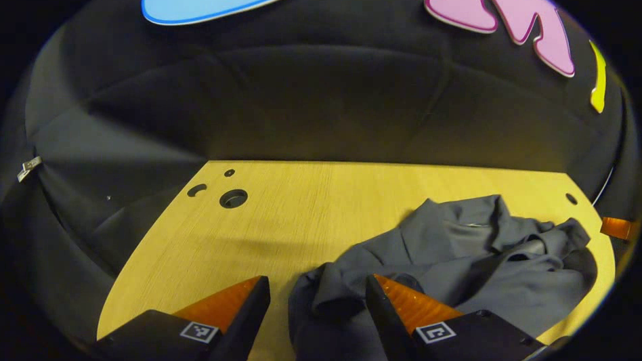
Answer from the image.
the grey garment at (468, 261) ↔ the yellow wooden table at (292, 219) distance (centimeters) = 27
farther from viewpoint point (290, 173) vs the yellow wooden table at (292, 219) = point (290, 173)
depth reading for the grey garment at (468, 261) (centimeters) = 23
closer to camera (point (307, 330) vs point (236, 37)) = point (307, 330)
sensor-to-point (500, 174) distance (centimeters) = 38
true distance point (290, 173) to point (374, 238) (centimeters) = 21
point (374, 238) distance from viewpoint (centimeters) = 29
